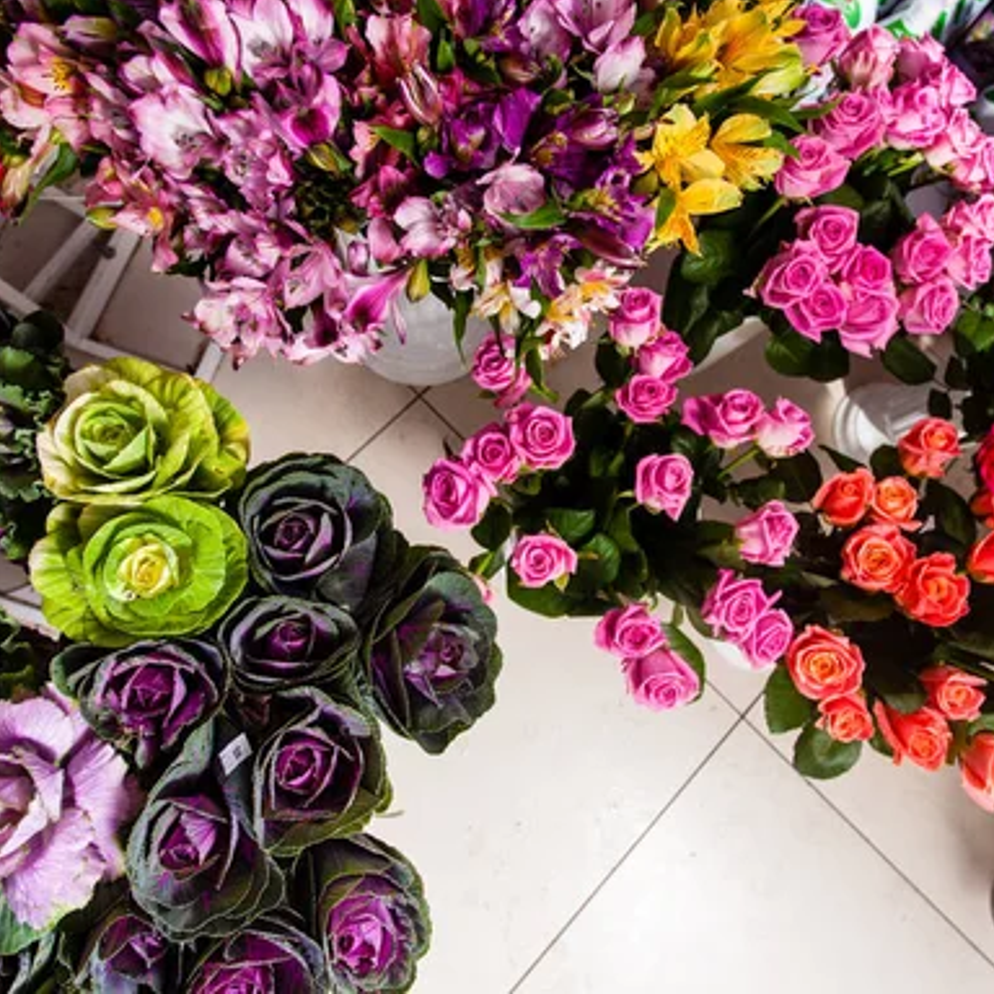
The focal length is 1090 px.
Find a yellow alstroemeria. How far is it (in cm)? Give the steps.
Position in the image: (695, 208)
Edges: (651, 244), (731, 185)
Size in pixels = √((731 - 651)² + (244 - 185)²) = 99 px
Physical size ≈ 5.0 cm
Distance = focal length · physical size / size in pixels = 1090 · 5.0 / 99 = 55.1 cm
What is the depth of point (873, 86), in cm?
68.6
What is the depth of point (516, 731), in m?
0.977
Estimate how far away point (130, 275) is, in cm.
100.8
